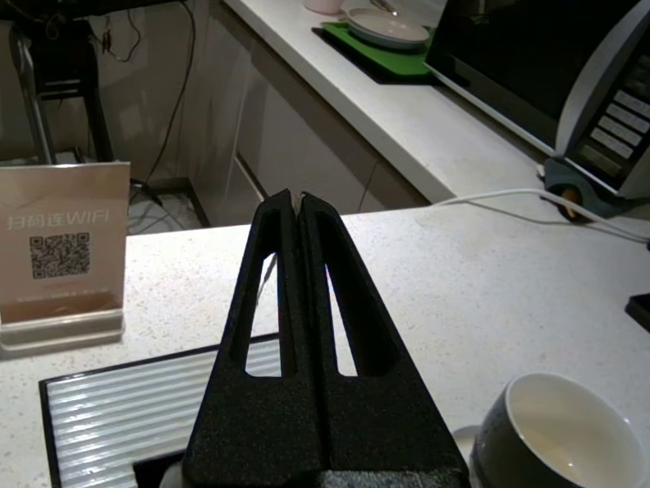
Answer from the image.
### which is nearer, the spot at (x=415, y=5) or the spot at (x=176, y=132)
That's the spot at (x=415, y=5).

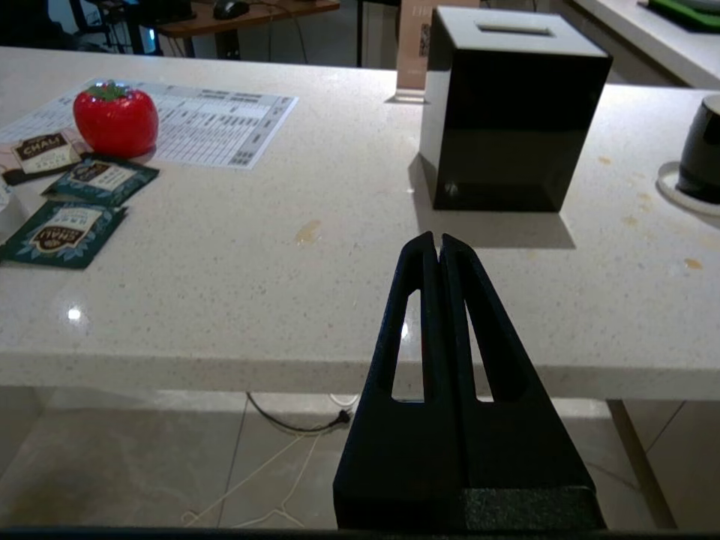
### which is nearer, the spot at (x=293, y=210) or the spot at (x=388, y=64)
That's the spot at (x=293, y=210).

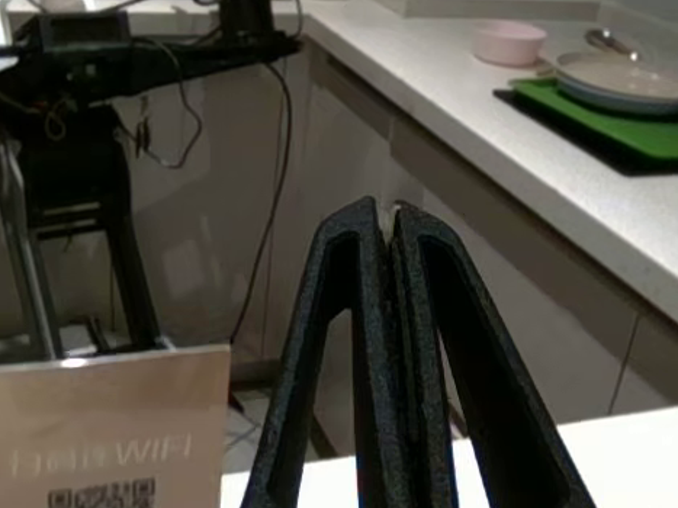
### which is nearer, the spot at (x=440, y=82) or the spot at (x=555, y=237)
That's the spot at (x=555, y=237).

